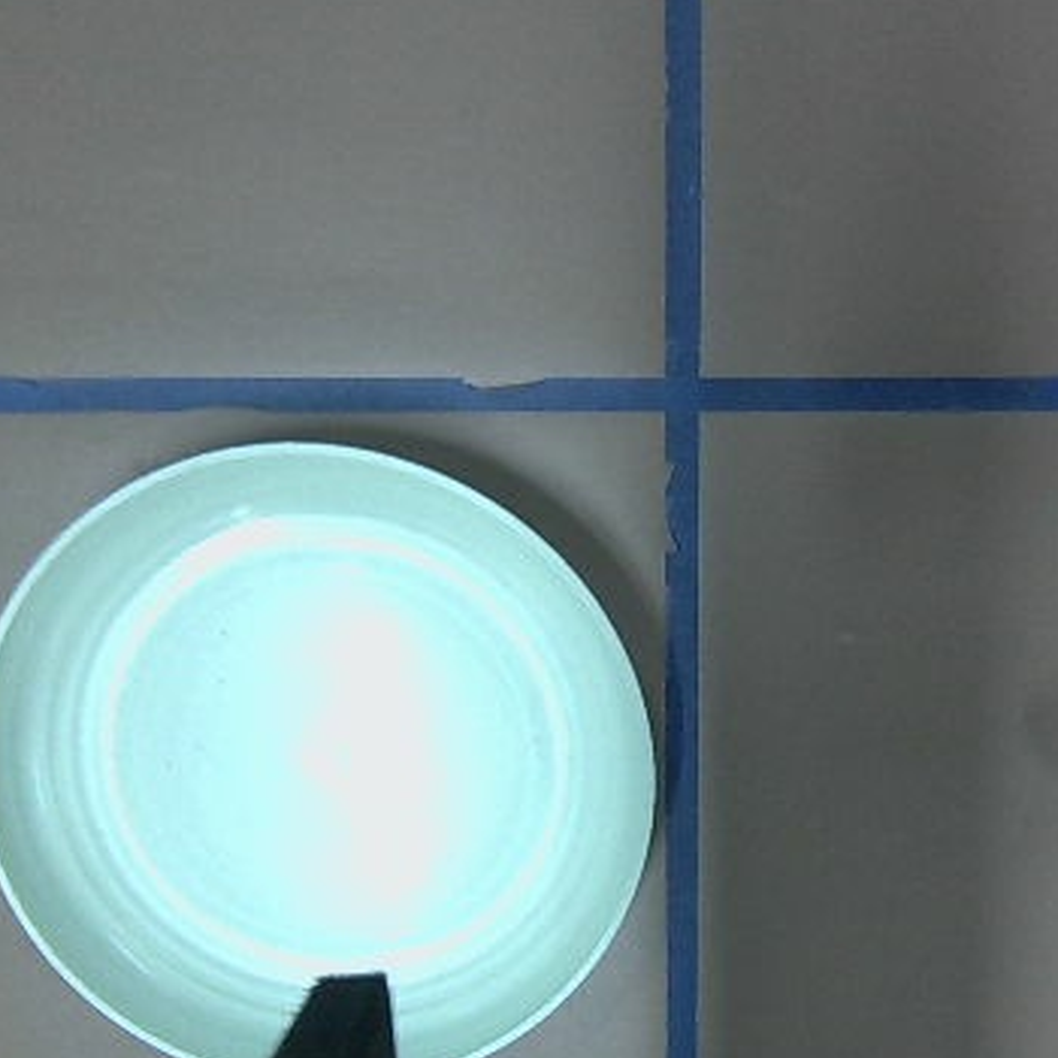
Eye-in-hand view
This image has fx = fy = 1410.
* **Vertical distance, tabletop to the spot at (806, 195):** 0.00 meters
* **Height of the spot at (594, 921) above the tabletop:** 0.02 meters
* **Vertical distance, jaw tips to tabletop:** 0.27 meters
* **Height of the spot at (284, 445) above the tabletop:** 0.02 meters
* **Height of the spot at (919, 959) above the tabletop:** 0.00 meters
